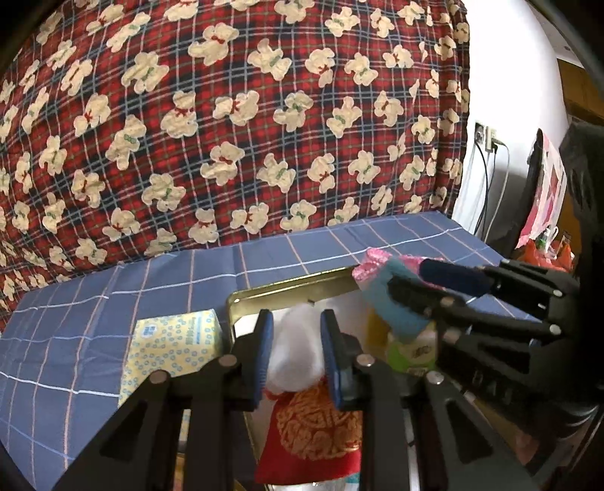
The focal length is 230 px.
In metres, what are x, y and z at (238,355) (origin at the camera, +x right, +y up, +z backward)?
(-0.023, -0.038, -0.084)

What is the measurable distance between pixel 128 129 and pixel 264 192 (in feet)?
0.87

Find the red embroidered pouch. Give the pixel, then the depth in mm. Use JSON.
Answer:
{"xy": [315, 435], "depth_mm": 95}

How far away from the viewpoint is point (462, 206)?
2.007 ft

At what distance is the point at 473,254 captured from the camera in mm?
379

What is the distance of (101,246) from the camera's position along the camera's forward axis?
318 millimetres

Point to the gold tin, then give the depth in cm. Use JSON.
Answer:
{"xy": [290, 289], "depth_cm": 26.2}

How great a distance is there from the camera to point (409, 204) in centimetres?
52.9

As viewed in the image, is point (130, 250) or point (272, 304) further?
point (130, 250)

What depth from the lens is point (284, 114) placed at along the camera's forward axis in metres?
0.33

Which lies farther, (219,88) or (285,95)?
(285,95)

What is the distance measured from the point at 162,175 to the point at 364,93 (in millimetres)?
394

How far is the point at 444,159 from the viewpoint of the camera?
470 millimetres

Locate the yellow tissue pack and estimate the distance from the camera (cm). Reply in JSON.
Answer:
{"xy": [173, 348], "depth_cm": 16.8}

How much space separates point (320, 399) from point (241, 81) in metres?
0.40

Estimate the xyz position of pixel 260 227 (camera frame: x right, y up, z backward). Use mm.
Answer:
(-68, 60, -441)

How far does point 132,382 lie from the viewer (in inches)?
5.30

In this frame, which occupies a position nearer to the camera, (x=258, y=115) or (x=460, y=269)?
(x=460, y=269)

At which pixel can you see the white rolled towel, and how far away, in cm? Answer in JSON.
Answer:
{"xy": [296, 348], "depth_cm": 11.1}

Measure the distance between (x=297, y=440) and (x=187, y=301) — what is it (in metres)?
0.26

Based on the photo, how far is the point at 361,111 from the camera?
36.8 cm
